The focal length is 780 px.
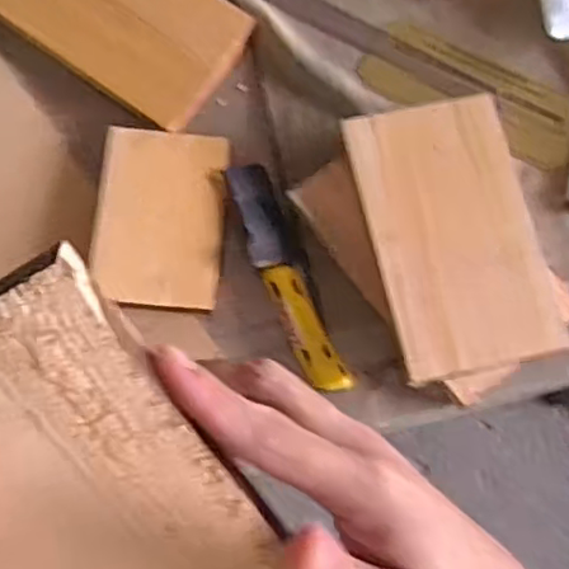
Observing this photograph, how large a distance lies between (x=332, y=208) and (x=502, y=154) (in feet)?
0.560

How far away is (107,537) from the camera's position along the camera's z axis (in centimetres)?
27.4

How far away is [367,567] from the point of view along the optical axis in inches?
10.35

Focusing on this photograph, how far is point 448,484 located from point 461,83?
0.870 m

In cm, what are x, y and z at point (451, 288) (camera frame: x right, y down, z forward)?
(14.7, 0.4, 68.1)

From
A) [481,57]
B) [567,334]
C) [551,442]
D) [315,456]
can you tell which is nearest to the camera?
[315,456]

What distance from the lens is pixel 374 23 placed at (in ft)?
2.632

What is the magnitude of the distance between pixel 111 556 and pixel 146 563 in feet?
0.044

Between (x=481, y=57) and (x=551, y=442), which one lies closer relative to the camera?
(x=481, y=57)

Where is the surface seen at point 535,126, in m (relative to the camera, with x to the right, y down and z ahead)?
(0.248, -0.156, 0.767)

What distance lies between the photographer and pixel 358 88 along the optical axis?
2.523 feet

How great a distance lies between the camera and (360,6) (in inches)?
31.68

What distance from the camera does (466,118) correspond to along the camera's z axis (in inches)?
28.73

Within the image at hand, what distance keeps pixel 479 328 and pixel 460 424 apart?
0.822 m

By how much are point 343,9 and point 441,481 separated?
92.6cm

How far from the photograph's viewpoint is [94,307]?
23.8 centimetres

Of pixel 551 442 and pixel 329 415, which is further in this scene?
pixel 551 442

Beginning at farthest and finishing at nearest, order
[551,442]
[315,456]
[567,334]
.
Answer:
[551,442], [567,334], [315,456]

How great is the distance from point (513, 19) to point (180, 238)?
0.403m

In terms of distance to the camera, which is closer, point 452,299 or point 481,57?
point 452,299

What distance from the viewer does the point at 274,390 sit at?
0.296 m

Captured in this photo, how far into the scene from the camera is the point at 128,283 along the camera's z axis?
689 mm

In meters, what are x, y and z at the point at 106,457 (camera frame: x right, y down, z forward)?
(-0.059, 0.058, 0.257)
